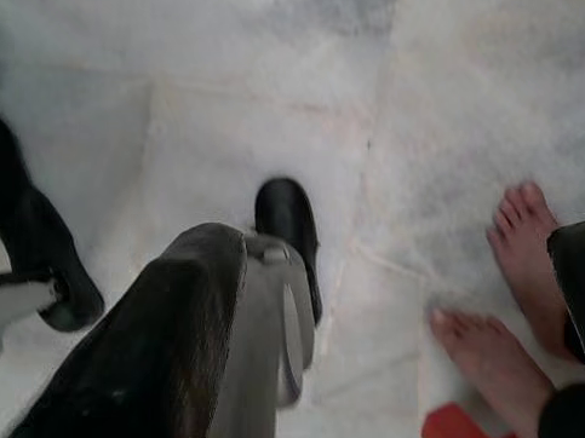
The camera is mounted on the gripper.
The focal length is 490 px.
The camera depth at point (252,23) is 57 cm.
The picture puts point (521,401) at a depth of 50 cm.
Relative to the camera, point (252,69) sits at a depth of 58 cm.
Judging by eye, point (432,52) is 58 cm from the camera.
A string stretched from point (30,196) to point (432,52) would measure 51 cm.
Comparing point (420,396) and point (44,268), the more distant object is point (420,396).
